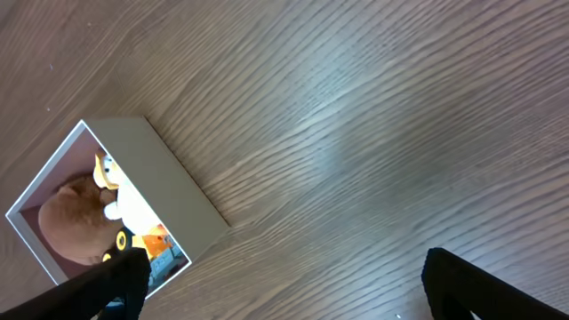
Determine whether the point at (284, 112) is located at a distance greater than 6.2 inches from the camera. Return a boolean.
true
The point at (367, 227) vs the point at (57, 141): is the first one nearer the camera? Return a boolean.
true
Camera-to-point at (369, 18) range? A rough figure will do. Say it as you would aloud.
eleven inches
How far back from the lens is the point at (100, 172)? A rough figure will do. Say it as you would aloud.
fourteen inches
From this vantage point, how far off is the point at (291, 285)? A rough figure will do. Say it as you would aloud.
fifteen inches
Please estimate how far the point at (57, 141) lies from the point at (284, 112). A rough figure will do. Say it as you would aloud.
fourteen inches
